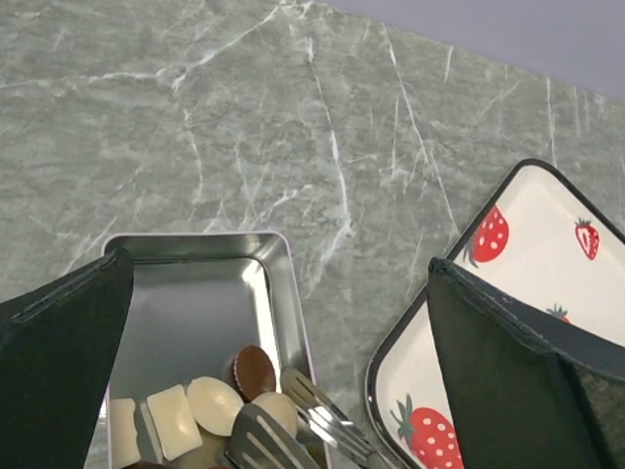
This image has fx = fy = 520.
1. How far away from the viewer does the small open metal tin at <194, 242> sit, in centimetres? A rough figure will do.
The small open metal tin at <194, 242> sits about 33 cm away.
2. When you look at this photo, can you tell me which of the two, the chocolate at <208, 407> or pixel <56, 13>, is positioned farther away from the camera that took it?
That would be pixel <56, 13>.
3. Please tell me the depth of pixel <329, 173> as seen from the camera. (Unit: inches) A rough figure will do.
It's about 17 in away.
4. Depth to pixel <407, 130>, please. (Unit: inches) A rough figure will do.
It's about 20 in away.
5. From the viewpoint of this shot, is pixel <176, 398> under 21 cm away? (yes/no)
no
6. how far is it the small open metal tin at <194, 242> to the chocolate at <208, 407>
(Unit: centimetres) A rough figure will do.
Best guess: 10 cm.
